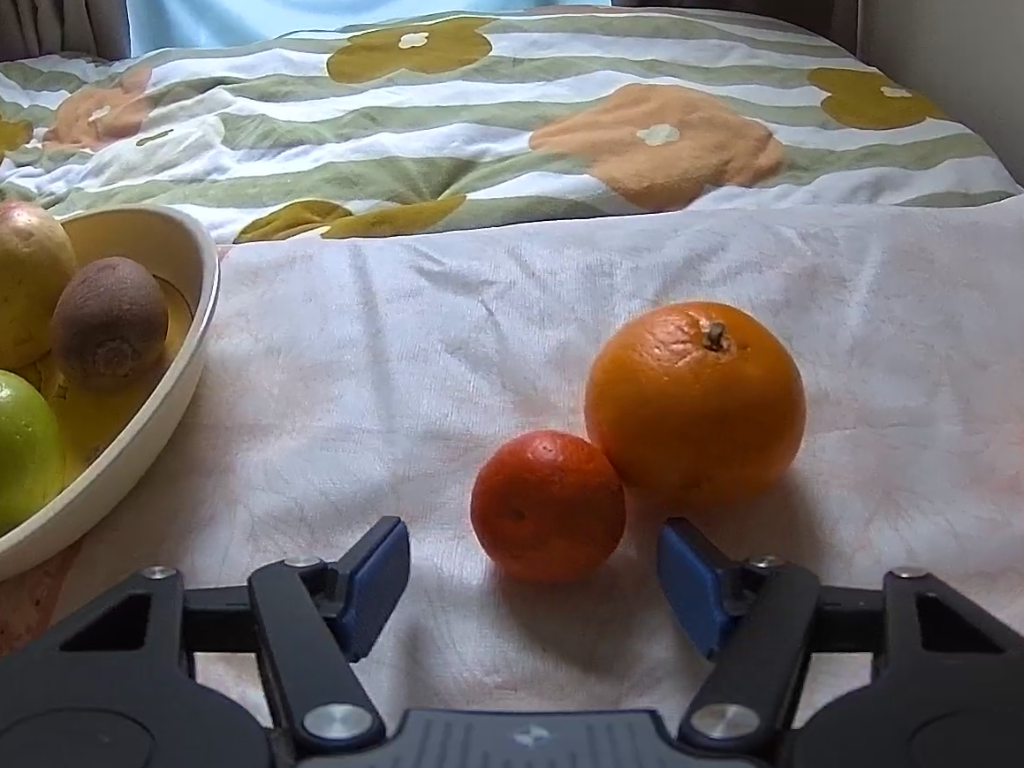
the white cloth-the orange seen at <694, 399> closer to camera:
The orange.
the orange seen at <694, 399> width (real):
6cm.
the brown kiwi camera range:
20cm.
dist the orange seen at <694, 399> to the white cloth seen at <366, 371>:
12cm.
